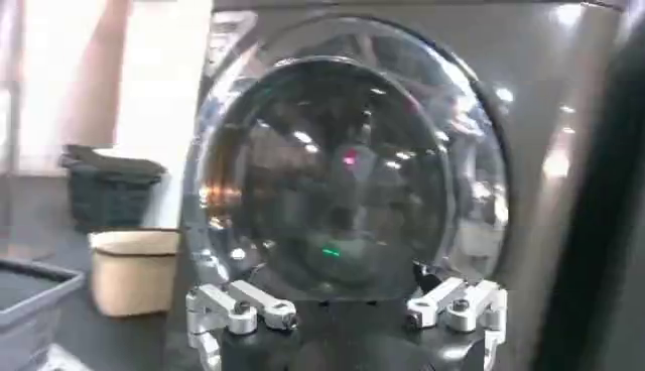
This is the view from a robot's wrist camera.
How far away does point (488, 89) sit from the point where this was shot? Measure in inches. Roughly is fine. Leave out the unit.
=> 18
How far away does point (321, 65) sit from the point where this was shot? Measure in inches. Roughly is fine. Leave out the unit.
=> 21
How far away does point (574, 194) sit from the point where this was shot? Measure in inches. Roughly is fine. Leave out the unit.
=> 18
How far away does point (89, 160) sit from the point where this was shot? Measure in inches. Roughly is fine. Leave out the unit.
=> 63
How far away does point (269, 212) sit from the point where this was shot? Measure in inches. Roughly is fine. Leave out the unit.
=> 26
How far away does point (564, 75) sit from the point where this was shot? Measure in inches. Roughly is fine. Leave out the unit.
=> 17
